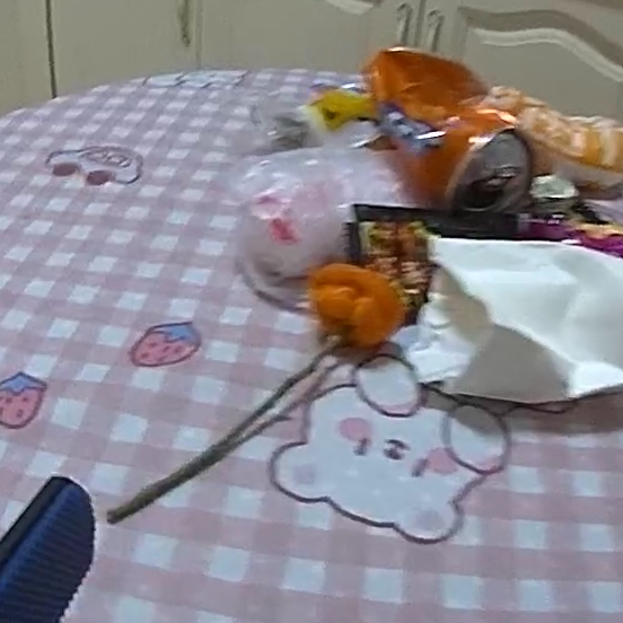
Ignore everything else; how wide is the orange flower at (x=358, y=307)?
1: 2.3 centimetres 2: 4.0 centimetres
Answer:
2
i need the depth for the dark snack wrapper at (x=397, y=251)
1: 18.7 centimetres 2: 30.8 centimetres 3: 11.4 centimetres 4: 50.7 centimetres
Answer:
2
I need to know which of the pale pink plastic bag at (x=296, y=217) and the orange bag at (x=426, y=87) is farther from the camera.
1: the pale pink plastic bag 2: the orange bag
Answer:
2
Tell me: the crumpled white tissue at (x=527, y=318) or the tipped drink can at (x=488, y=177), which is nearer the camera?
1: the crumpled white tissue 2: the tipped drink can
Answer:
1
